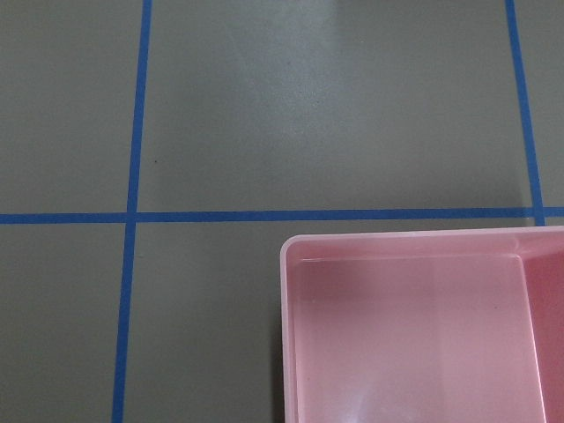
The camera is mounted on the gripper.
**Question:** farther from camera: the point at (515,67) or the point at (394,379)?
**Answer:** the point at (515,67)

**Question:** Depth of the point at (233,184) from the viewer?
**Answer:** ~410mm

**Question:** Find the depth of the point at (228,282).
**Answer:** ~390mm

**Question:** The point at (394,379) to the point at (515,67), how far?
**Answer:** ~348mm

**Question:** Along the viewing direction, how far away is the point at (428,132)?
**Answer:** ~421mm

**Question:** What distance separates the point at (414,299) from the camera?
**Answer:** ~386mm

